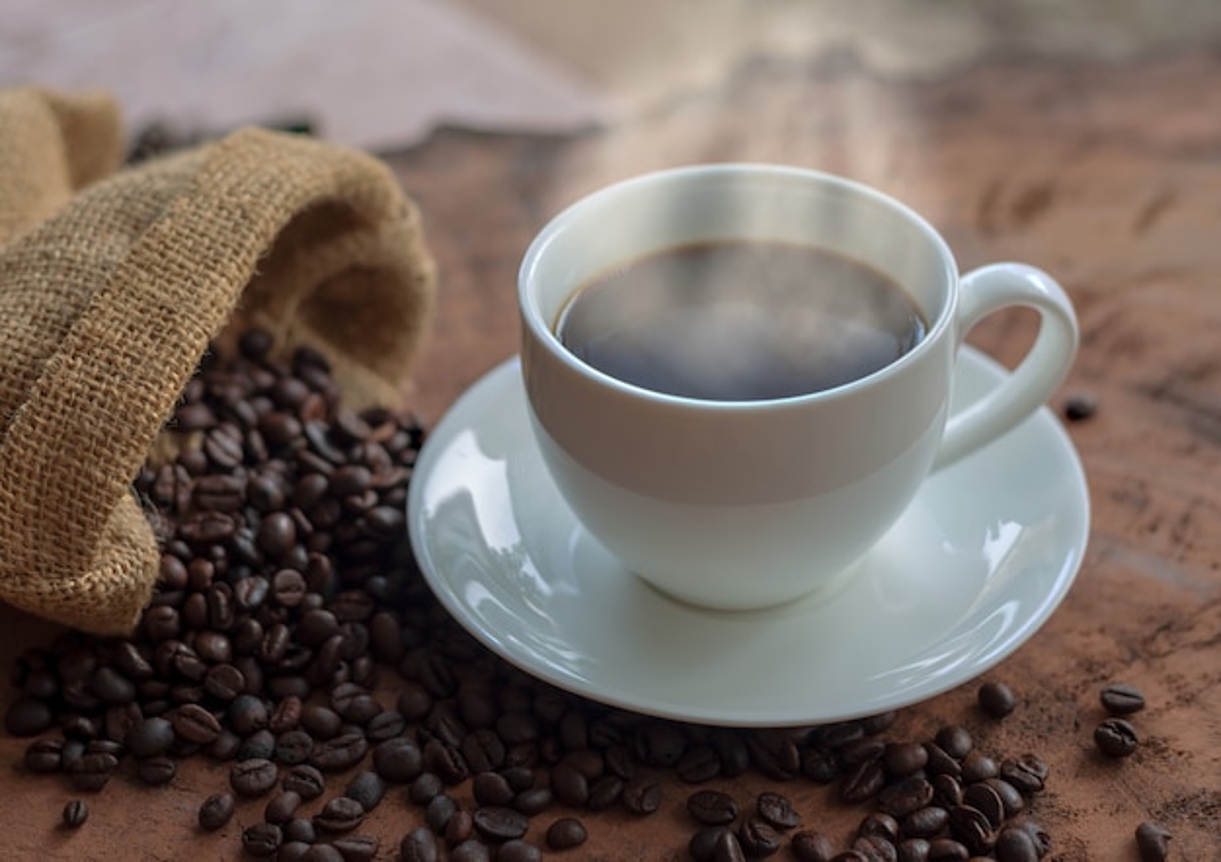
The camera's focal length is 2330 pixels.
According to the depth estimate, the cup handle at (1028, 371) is 49cm from the camera.
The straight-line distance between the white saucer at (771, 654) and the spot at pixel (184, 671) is 12cm.
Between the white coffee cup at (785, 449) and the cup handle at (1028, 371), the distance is 7cm.
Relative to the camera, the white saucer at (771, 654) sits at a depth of 48cm.
